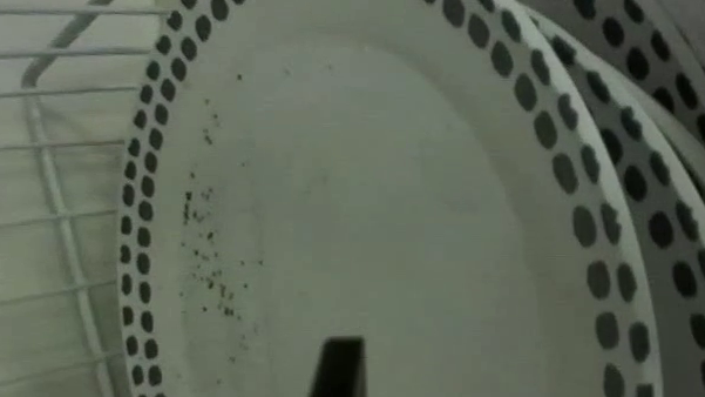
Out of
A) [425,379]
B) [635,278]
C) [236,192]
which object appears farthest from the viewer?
[236,192]

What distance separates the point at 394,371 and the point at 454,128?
77mm

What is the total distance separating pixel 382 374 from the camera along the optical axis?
257mm

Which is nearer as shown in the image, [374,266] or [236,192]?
[374,266]

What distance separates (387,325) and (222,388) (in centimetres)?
9.5

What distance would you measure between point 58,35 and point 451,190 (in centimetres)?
23.2

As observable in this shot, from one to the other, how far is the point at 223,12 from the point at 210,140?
4.6 cm

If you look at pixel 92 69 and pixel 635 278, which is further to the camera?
pixel 92 69

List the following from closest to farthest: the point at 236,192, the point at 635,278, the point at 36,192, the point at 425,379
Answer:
1. the point at 635,278
2. the point at 425,379
3. the point at 236,192
4. the point at 36,192

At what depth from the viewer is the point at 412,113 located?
0.773ft

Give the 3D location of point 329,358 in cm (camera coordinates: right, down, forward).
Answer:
(-0.4, 2.7, 14.5)

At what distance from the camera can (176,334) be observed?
34.0 centimetres

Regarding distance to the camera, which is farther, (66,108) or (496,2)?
(66,108)

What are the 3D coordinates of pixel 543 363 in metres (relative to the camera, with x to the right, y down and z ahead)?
(0.048, 0.041, 0.209)

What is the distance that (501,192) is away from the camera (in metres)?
0.21

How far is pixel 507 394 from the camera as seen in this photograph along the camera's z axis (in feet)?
0.72

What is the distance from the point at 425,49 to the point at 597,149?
62 mm

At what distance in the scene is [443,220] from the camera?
0.762 ft

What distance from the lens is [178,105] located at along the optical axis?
32.3cm

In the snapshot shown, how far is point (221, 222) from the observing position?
312 mm

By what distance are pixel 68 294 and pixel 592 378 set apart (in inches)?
11.17

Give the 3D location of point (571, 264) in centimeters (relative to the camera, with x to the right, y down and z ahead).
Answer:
(5.1, 1.5, 19.7)

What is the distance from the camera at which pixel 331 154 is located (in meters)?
0.26
